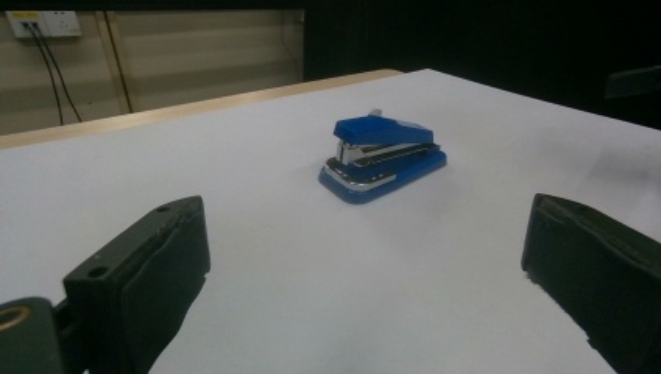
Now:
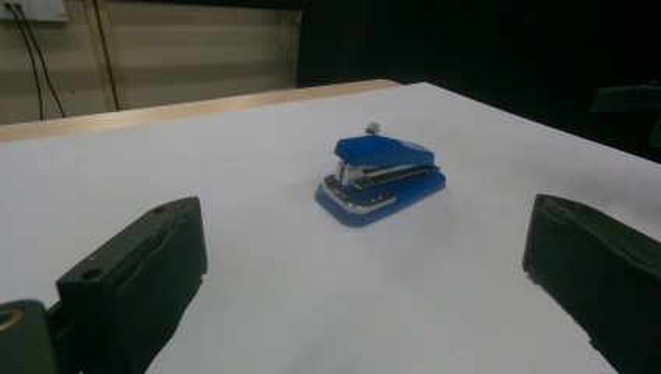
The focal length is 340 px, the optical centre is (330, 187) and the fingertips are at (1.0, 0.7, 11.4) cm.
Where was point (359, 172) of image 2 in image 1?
[359, 151]
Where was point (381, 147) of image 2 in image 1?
[378, 126]
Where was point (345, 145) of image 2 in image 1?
[343, 126]
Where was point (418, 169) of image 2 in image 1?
[419, 147]
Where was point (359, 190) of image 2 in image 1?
[360, 169]
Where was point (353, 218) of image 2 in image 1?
[355, 196]
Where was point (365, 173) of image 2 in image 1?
[365, 153]
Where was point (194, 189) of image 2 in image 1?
[203, 180]
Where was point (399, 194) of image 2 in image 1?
[400, 171]
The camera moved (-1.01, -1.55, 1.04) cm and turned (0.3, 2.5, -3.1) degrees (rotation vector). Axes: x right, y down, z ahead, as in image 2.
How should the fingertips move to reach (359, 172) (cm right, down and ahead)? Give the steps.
Match in image 1: (359, 151)
Lens distortion: small
Corrected for the turn = (359, 151) rotated by (-0.3, -2.5, 3.1) degrees = (346, 154)
Shift in y = 154 - 172 = -18 px
Pixels from centre = 154 - 187 = -33 px
Depth = (focal length × move down - pixels from centre × move ahead) / shift = (340 × (-1.55) - (-33) × 1.04) / (-18) = (-527 - (-34.32)) / (-18) = -492.68 / (-18) = 27.4 cm
Right of the camera = (x - centre x) × depth / focal length = (359 - 330) × 27.4 / 340 = 2.3 cm
Down from the camera = (y - centre y) × depth / focal length = (172 - 187) × 27.4 / 340 = -1.2 cm
Offset = (right, down, depth) - fingertips = (2.3, -1.2, 27.4) - (1.0, 0.7, 11.4) = (1.3, -1.9, 16.0) cm
Is that point where the fingertips would close? no
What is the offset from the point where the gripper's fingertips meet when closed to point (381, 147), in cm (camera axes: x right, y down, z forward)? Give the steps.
Match in image 1: (378, 126)
Lens distortion: small
Corrected for the turn = (378, 126) rotated by (-0.3, -2.5, 3.1) degrees = (366, 130)
Shift in y = 130 - 147 = -17 px
Pixels from centre = 130 - 187 = -57 px
Depth = (focal length × move down - pixels from centre × move ahead) / shift = (340 × (-1.55) - (-57) × 1.04) / (-17) = (-527 - (-59.28)) / (-17) = -467.72 / (-17) = 27.5 cm
Right of the camera = (x - centre x) × depth / focal length = (381 - 330) × 27.5 / 340 = 4.1 cm
Down from the camera = (y - centre y) × depth / focal length = (147 - 187) × 27.5 / 340 = -3.2 cm
Offset = (right, down, depth) - fingertips = (4.1, -3.2, 27.5) - (1.0, 0.7, 11.4) = (3.1, -3.9, 16.1) cm
Is that point where the fingertips would close? no
